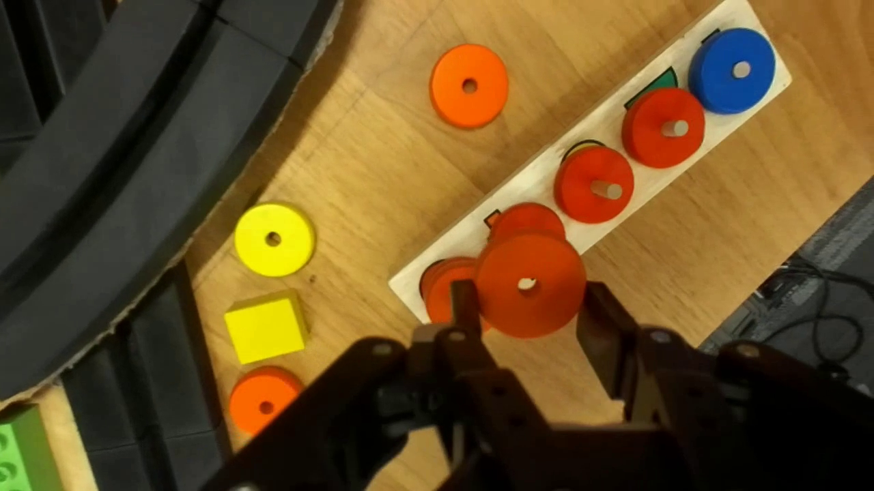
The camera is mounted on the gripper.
breadth of the loose orange disc at [454, 99] ... 3.6 centimetres
object width the blue disc at [724, 82] ... 3.8 centimetres
measured depth of the yellow block at [265, 326] ... 24.3 centimetres
